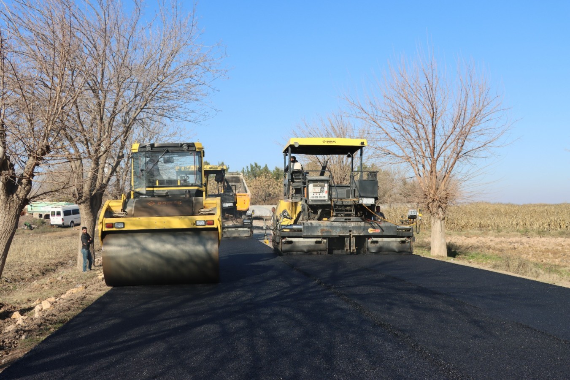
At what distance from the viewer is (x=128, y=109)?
13.9 m

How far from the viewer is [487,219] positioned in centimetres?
3581

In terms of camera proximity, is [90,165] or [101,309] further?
[90,165]

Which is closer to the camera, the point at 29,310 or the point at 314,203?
the point at 29,310

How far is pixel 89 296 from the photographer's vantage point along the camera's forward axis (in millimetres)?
8750

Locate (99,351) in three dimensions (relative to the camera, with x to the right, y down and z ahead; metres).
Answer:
(-1.89, 1.66, 5.36)

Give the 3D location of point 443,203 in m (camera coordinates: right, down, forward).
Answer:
(4.44, 0.38, 14.69)

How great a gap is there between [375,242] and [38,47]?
9.23m

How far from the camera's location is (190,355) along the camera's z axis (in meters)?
5.17

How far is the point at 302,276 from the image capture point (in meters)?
10.3

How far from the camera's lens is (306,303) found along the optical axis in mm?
7594

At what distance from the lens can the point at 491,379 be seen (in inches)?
175

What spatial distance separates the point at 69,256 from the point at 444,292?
1806 centimetres

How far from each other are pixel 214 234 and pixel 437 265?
219 inches

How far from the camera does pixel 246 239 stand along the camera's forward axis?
2194cm

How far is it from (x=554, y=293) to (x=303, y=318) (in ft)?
14.5

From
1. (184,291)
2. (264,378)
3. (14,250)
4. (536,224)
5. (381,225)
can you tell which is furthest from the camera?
(536,224)

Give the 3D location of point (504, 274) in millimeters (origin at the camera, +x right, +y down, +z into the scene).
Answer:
(4499, 1726, 10742)

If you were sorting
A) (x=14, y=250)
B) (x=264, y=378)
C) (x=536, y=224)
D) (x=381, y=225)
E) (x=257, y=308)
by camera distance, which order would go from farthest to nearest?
(x=536, y=224) > (x=14, y=250) > (x=381, y=225) > (x=257, y=308) > (x=264, y=378)

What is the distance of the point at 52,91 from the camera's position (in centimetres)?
820

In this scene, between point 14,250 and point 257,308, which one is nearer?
point 257,308

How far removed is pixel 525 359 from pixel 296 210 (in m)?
10.6

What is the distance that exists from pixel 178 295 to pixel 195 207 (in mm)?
1925
